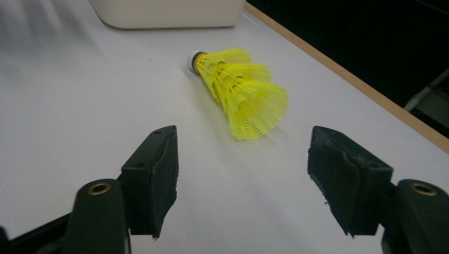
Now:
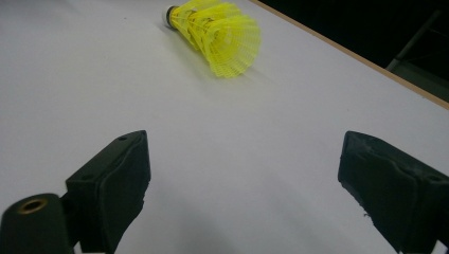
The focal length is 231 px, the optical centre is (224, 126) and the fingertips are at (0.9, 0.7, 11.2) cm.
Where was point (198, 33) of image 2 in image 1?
[223, 92]
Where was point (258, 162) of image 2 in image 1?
out of view
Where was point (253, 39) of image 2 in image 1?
[280, 102]
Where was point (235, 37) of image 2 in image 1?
[261, 95]
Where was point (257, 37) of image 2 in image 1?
[284, 101]
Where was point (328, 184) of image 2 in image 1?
out of view
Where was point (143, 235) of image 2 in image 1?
out of view
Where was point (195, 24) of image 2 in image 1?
[220, 82]
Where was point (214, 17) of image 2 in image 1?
[242, 75]
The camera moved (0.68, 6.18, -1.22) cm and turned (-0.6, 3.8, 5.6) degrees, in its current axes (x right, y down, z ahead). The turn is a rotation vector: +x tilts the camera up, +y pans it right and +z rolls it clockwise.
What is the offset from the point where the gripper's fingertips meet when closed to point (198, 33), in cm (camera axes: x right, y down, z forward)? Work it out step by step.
Same point in image 1: (223, 92)
Lens distortion: small
Without the rotation = (223, 92) rotated by (0.6, -3.8, -5.6) degrees = (204, 90)
Shift in y = 90 - 33 = 57 px
Pixels from centre = 90 - 126 = -36 px
Depth = (focal length * move down - pixels from centre * move ahead) / shift = (231 * 6.18 - (-36) * (-1.22)) / 57 = (1427.58 - 43.92) / 57 = 1383.66 / 57 = 24.3 cm
Right of the camera: about -2.7 cm
Down from the camera: about -10.0 cm
Offset = (right, down, depth) - fingertips = (-2.7, -10.0, 24.3) - (0.9, 0.7, 11.2) = (-3.6, -10.7, 13.1) cm
Between the fingers? no
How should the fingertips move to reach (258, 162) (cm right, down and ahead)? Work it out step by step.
Same point in image 1: out of view, so can't triangulate
Estimated depth: about 17.7 cm
Right of the camera = (x - centre x) * depth / focal length = (258 - 224) * 17.7 / 231 = 2.6 cm
Down from the camera = (y - centre y) * depth / focal length = (162 - 126) * 17.7 / 231 = 2.8 cm
Offset = (right, down, depth) - fingertips = (2.6, 2.8, 17.7) - (0.9, 0.7, 11.2) = (1.7, 2.1, 6.5) cm
Between the fingers? no
